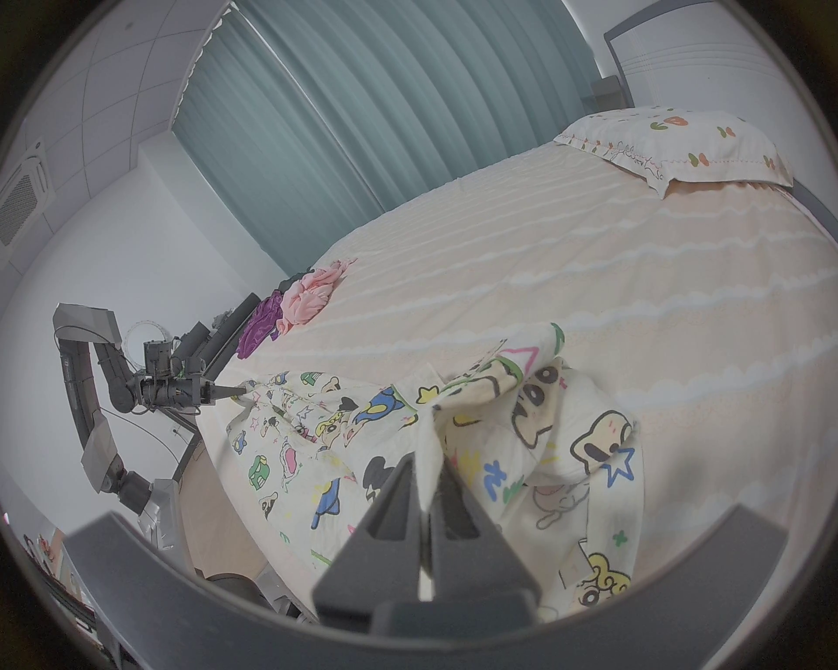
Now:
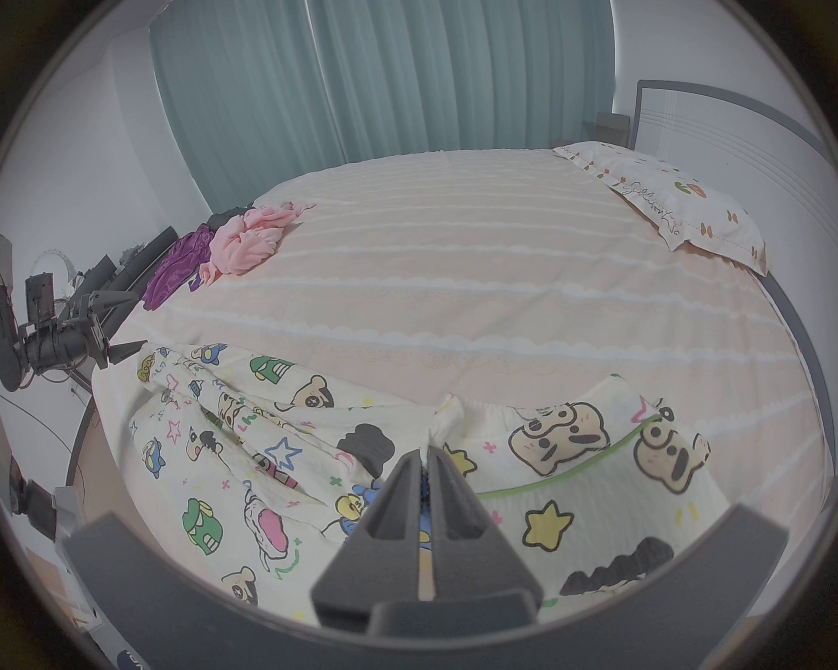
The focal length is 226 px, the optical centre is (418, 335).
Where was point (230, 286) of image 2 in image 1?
[298, 333]
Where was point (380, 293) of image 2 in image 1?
[383, 319]
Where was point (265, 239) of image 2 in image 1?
[318, 295]
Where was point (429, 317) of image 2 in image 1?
[408, 329]
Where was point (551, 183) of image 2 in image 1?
[542, 178]
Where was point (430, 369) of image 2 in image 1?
[399, 363]
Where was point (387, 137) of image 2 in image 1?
[412, 179]
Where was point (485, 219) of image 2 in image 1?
[469, 238]
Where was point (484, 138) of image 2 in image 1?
[496, 150]
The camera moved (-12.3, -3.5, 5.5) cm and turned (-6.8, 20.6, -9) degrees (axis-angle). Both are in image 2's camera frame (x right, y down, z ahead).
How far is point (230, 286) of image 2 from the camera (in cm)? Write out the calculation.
Match in image 1: (298, 333)
Lens distortion: too large to triangulate
Depth: about 34.2 cm
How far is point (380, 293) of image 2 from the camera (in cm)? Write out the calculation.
Match in image 1: (383, 319)
Lens distortion: small
Corrected for the turn = (383, 319) rotated by (6.8, -20.6, 9) degrees = (295, 274)
Shift in x = 295 - 380 = -85 px
Pixels from centre = 295 - 418 = -123 px
Depth = (focal length * move right - pixels from centre * move ahead) / shift = (226 * (-12.3) - (-123) * 5.5) / (-85) = (-2779.8 - (-676.5)) / (-85) = -2103.3 / (-85) = 24.7 cm
